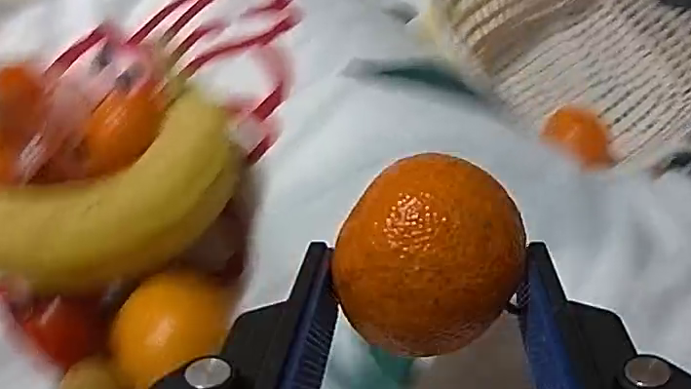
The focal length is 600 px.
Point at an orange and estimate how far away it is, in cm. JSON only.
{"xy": [431, 248], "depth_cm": 10.5}
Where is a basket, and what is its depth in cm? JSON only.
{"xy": [551, 10], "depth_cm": 41.2}
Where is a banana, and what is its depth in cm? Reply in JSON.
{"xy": [85, 235], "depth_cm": 15.2}
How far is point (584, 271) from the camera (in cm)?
16.5
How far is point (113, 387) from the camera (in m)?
0.15
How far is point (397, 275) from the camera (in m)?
0.10
